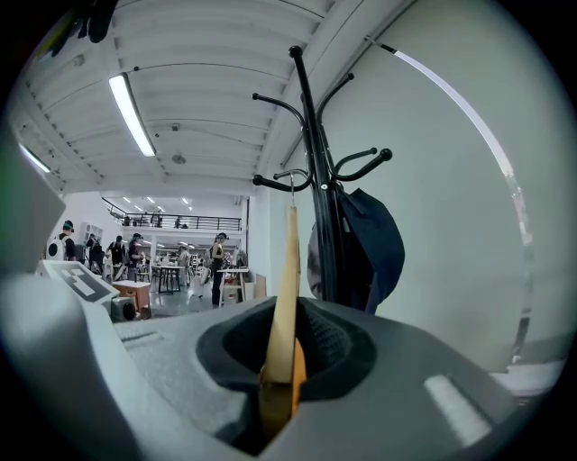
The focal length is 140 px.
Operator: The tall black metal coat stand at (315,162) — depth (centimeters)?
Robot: About 25.7 cm
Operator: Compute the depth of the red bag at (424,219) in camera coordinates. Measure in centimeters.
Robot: I can't answer that: there isn't a red bag in the photo.
